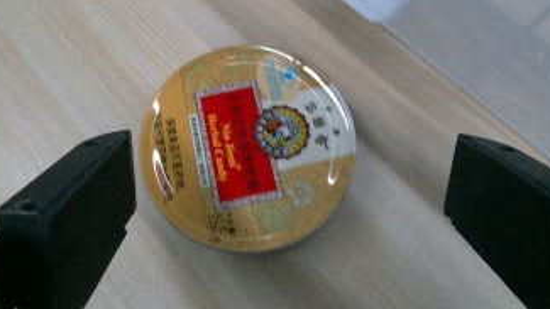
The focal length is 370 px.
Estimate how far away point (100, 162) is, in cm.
7.4
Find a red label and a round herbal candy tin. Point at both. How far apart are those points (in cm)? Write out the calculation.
Red label: at (244, 176), depth ~ 11.4 cm
Round herbal candy tin: at (247, 149), depth ~ 11.7 cm
Gap across the image ~ 0.8 cm
Depth gap = 11.7 - 11.4 = 0.3 cm
Total distance = sqrt(gap across the image**2 + depth gap**2) = sqrt(0.8**2 + 0.3**2) = 0.9 cm
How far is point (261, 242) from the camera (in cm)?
10.7
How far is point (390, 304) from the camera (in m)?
0.121
